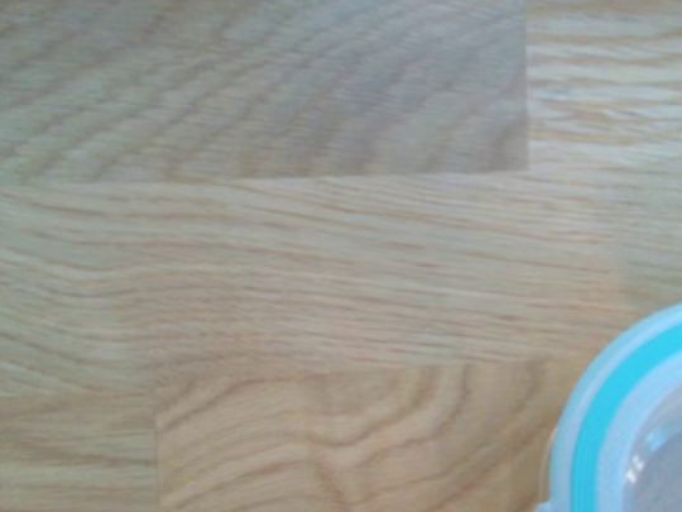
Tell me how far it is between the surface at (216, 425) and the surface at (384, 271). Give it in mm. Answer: My estimate is 59 mm.
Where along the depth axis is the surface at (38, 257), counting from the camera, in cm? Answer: Close to 19 cm.
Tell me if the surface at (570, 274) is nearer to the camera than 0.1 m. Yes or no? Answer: No.
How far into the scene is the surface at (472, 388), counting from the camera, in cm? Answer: I'd estimate 20 cm.
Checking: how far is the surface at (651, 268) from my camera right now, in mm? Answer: 209 mm.
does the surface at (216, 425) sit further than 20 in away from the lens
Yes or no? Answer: No.
